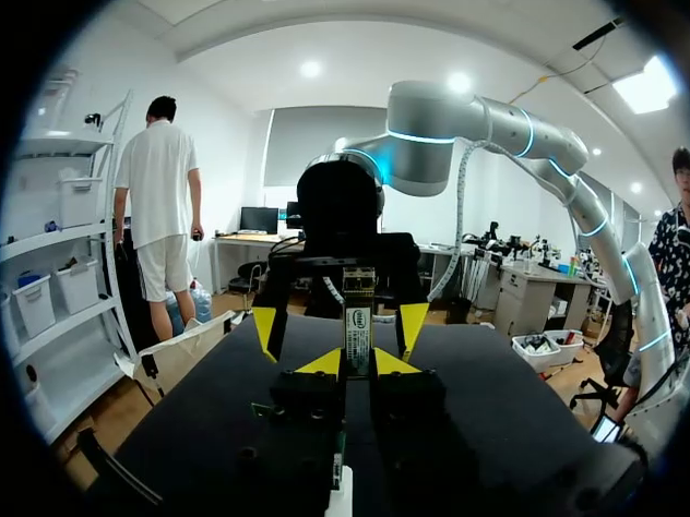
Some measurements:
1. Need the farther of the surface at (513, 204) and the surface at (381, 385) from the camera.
Probably the surface at (513, 204).
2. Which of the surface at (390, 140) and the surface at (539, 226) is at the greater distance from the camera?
The more distant is the surface at (539, 226).
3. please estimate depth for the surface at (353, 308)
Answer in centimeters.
The depth is 11 cm.
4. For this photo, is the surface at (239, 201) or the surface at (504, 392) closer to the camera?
The surface at (504, 392).
